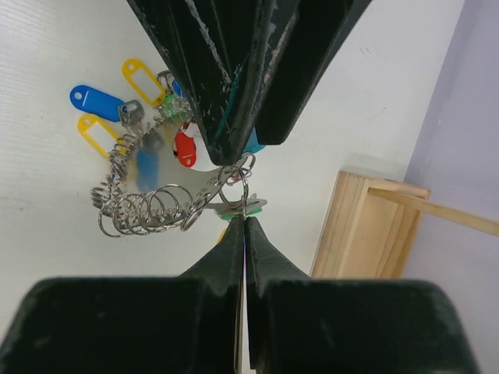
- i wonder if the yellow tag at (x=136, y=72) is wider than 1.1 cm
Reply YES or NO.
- YES
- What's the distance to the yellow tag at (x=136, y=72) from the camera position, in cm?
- approx. 28.3 cm
